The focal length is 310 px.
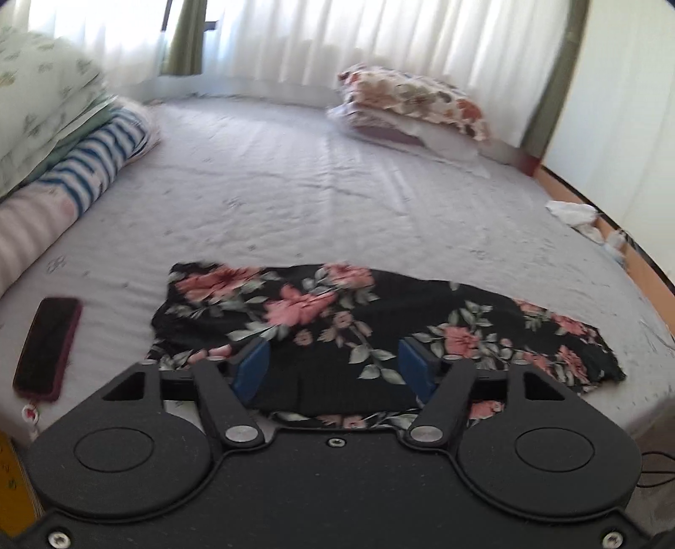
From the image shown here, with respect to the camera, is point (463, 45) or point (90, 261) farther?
point (463, 45)

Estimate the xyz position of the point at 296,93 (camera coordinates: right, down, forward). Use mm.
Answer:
(-217, -955, 1566)

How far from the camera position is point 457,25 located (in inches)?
51.08

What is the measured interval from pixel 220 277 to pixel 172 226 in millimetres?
215

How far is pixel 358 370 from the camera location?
38.2 centimetres

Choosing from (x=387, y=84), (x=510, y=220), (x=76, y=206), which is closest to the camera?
(x=76, y=206)

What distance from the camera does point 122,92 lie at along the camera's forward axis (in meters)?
1.00

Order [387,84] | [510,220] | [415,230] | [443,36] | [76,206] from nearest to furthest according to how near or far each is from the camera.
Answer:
[76,206] → [415,230] → [510,220] → [387,84] → [443,36]

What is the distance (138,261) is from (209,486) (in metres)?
0.51

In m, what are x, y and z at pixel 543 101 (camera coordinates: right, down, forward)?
(1.336, -1.047, 1.504)

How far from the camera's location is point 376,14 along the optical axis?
1283mm

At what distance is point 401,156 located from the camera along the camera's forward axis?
4.077 ft

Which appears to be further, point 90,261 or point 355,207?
point 355,207

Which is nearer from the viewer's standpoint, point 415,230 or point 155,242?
point 155,242

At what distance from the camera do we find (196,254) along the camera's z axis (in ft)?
1.63

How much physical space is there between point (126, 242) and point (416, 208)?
706mm

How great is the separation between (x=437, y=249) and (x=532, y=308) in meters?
0.25

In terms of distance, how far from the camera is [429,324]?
0.48 metres

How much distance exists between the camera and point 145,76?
115.1 cm

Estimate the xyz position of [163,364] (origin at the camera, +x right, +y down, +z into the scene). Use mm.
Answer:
(-195, 112, 308)

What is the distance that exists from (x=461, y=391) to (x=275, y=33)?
5.957 feet

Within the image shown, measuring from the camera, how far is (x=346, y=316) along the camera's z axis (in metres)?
0.44

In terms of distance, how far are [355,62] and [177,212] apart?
1.40 metres
